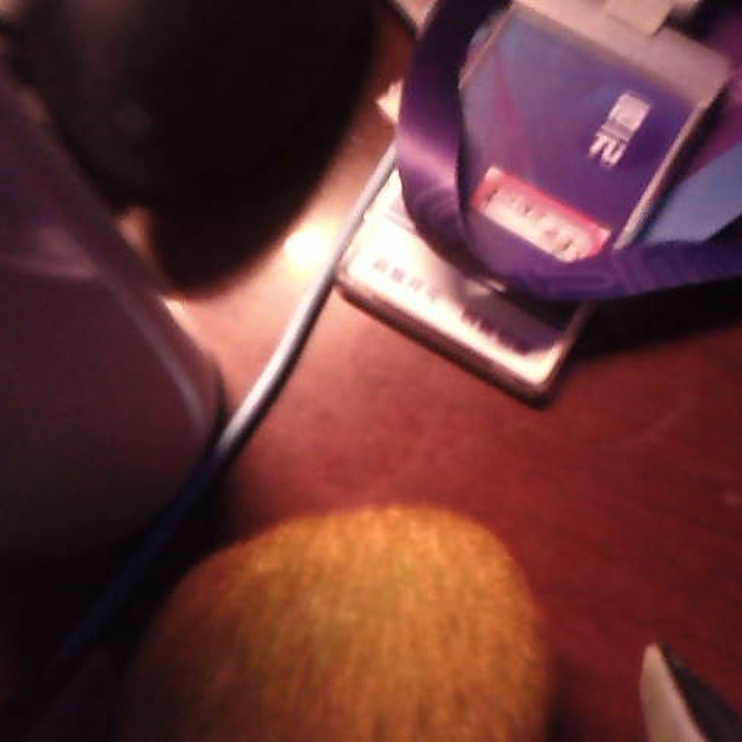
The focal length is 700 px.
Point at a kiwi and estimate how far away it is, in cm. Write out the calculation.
Pixel: (371, 625)
Opposite edges: (152, 624), (540, 624)
Apparent size = 540 − 152 = 388 px
True size ≈ 6.1 cm
Depth = focal length × true size / apparent size = 700 × 6.1 / 388 = 11.0 cm
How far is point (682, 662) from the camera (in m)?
0.151
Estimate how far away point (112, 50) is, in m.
0.141
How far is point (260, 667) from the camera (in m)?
0.100
